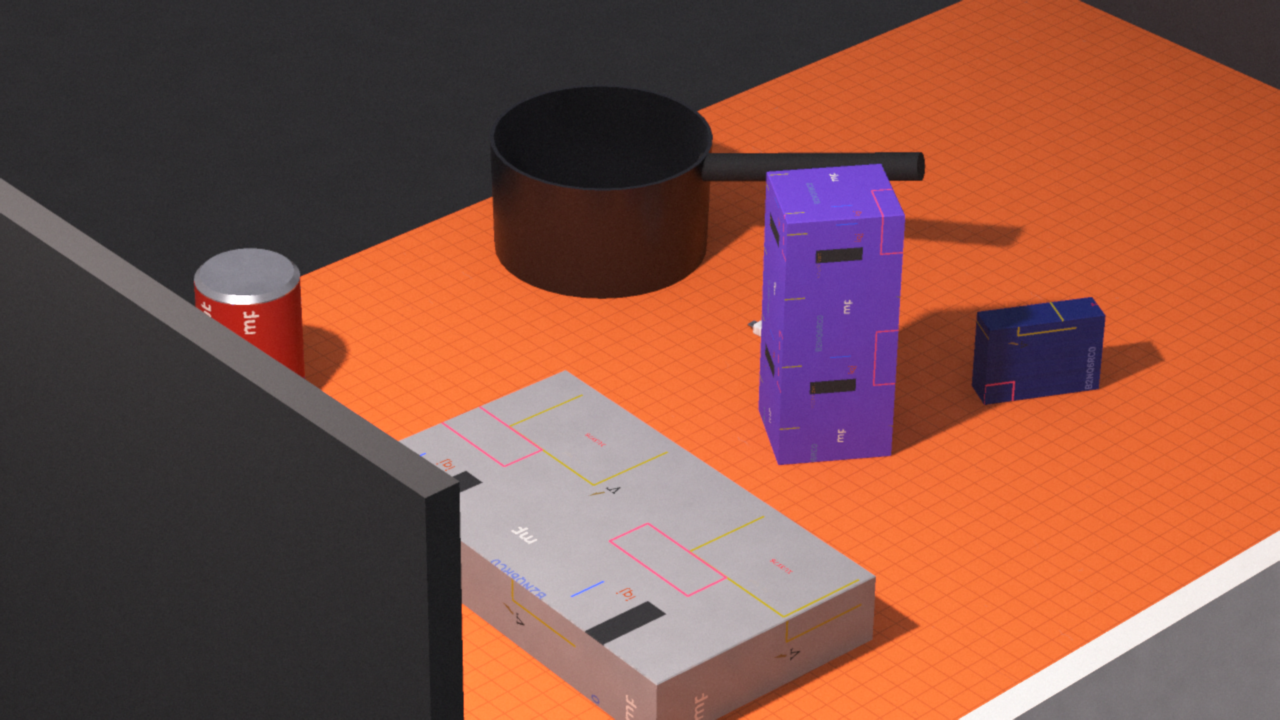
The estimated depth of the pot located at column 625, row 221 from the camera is 2.59 metres.
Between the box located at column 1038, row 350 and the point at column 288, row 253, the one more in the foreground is the box located at column 1038, row 350.
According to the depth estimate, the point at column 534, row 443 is 2.36 metres from the camera.
